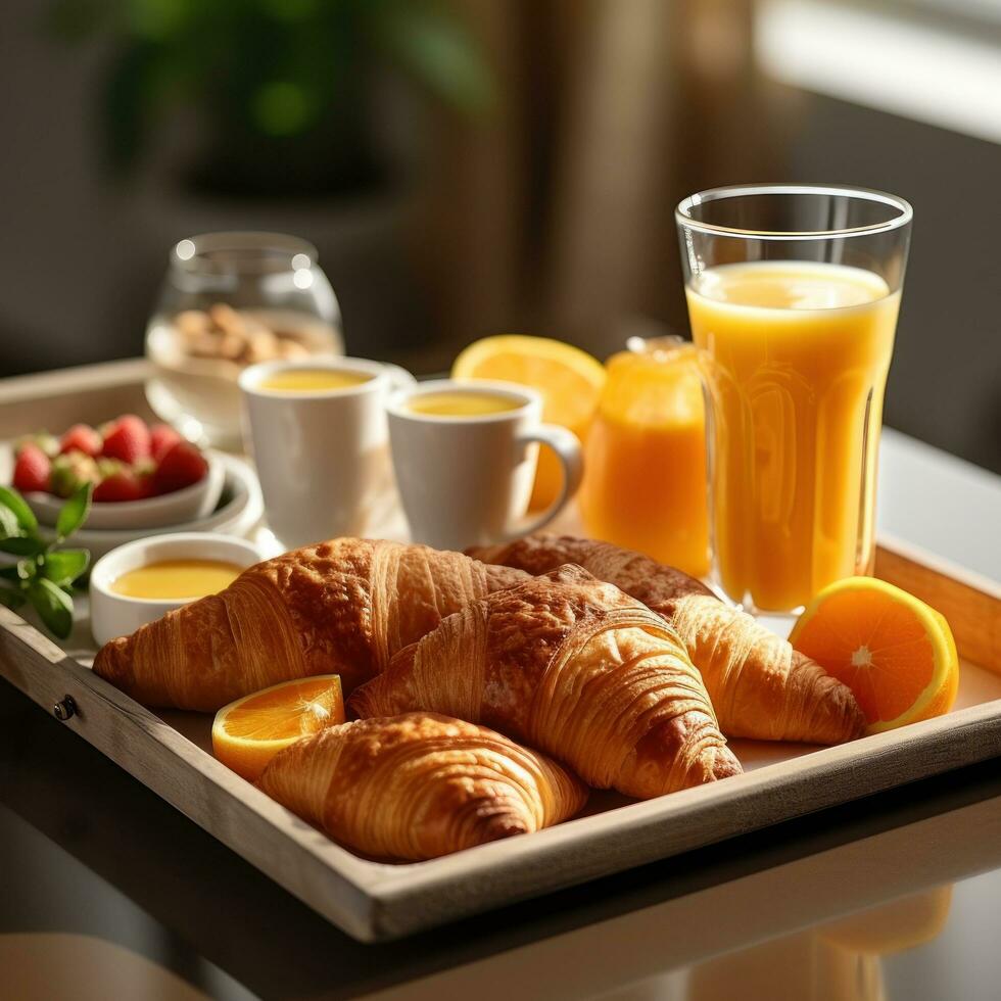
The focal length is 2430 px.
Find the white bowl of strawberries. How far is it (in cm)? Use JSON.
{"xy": [120, 475], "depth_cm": 98.4}
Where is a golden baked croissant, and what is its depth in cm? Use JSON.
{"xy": [296, 621], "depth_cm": 82.7}
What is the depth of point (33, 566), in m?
0.905
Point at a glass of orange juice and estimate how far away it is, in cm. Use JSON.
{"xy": [793, 375], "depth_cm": 89.4}
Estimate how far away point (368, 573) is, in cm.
83.7
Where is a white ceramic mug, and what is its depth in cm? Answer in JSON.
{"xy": [475, 465], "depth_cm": 94.6}
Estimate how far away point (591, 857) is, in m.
0.735
